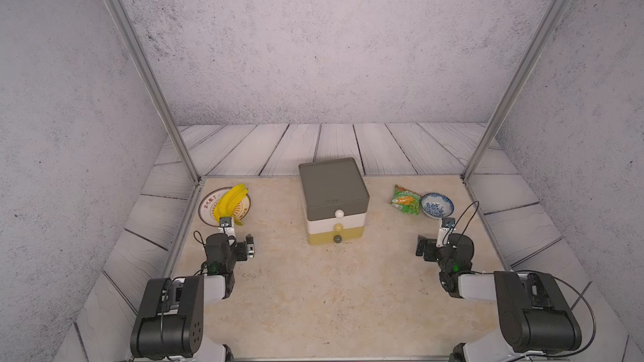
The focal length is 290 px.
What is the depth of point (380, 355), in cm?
79.6
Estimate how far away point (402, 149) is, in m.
1.173
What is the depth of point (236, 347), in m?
0.816
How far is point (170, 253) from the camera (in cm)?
105.9
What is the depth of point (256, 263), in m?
0.979
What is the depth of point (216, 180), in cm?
124.8
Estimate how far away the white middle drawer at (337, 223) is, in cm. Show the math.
Edges: (307, 227), (367, 219)
Real size ~ 20.1 cm
Apparent size = sqrt((367 - 307)**2 + (227 - 219)**2) = 61 px
Distance from the camera = focal length * real size / apparent size = 290 * 20.1 / 61 = 95.6 cm
